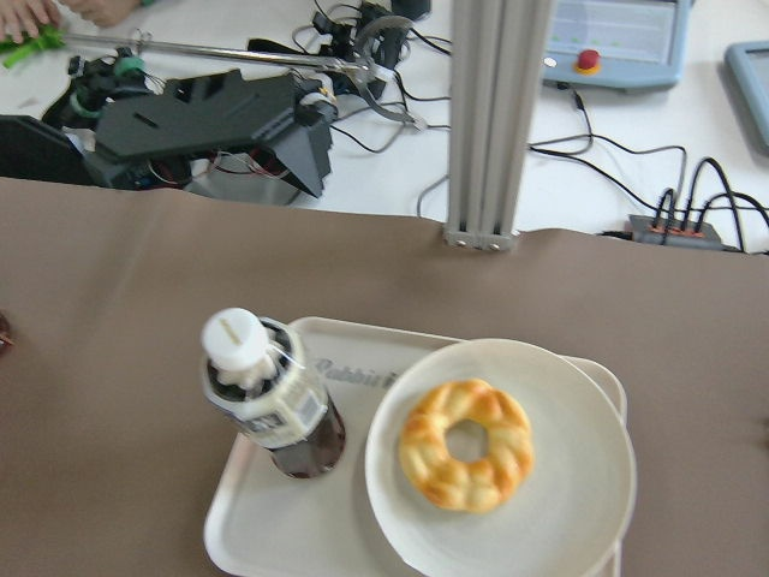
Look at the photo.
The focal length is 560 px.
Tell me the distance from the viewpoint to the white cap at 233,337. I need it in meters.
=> 0.32 m.
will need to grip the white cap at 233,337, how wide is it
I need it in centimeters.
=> 3 cm.
